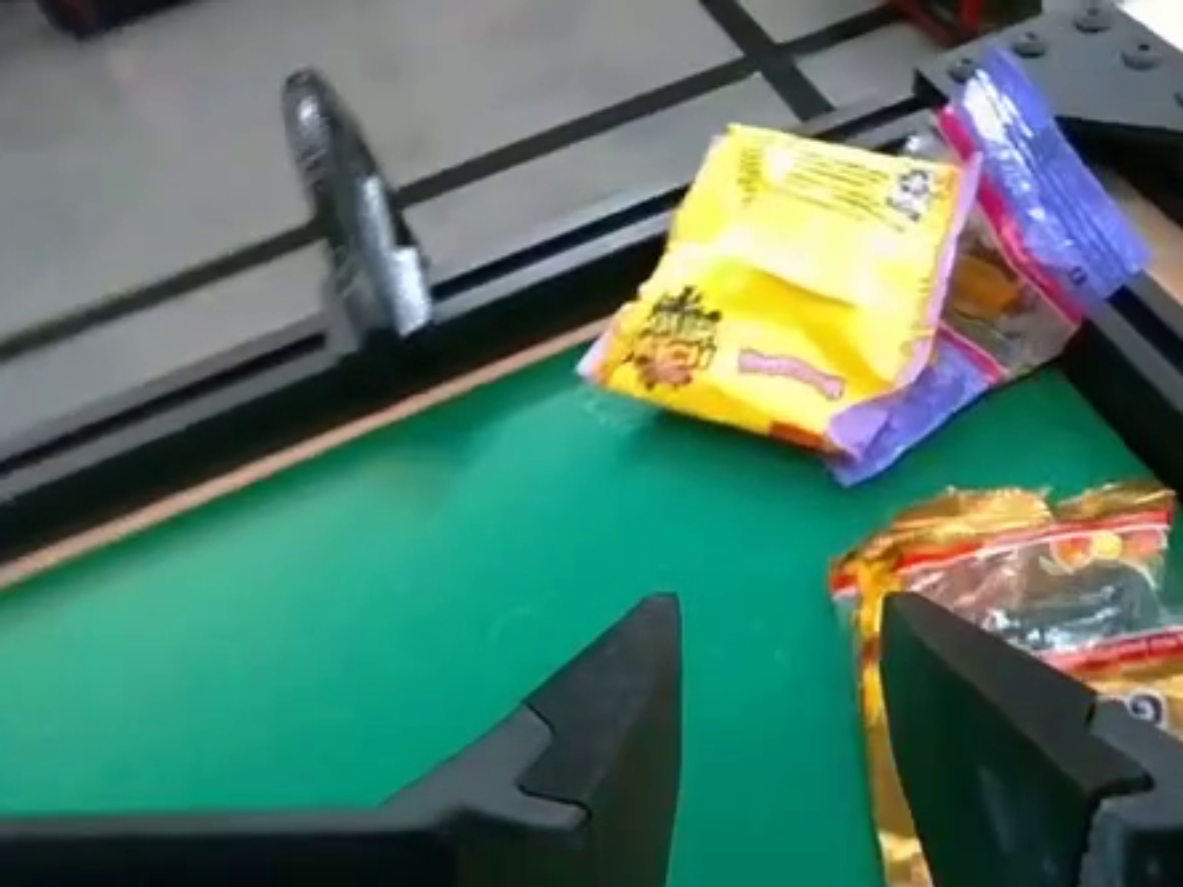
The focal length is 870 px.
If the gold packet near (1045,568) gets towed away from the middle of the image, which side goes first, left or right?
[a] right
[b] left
[a] right
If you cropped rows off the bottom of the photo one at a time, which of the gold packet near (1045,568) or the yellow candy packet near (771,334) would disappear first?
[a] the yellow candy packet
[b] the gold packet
[b] the gold packet
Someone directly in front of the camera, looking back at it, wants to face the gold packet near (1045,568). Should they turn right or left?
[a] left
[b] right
[a] left
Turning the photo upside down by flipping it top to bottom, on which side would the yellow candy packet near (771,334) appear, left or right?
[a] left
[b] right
[b] right
